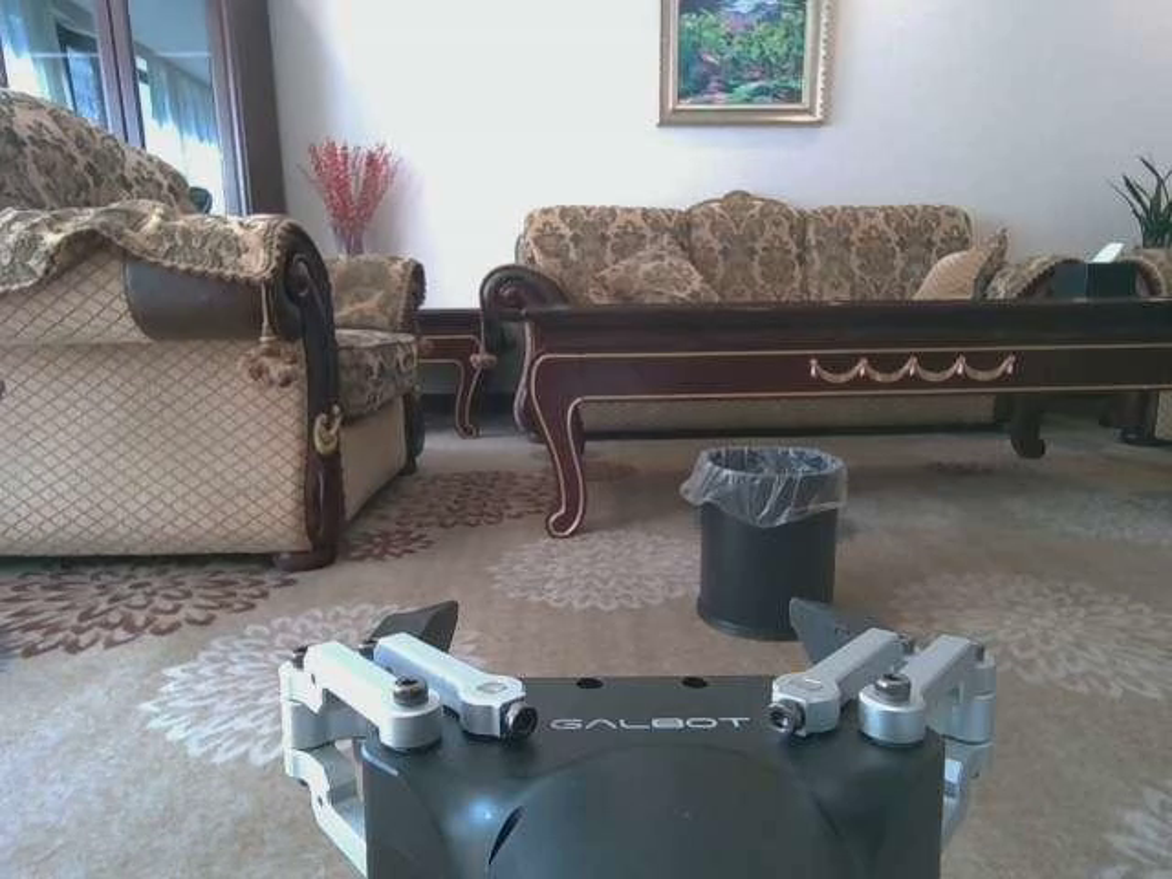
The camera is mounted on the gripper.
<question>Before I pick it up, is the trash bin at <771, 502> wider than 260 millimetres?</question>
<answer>No</answer>
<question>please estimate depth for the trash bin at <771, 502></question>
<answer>104.1 centimetres</answer>
